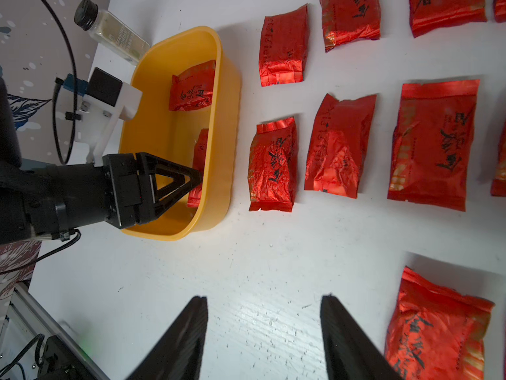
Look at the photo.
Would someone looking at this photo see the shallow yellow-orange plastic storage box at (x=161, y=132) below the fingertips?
no
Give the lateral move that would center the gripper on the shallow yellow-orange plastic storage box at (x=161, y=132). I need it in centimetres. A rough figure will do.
16 to the left
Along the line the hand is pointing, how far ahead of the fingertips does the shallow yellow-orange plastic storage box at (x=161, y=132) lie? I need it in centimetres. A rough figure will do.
27
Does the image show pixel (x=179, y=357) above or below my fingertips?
below
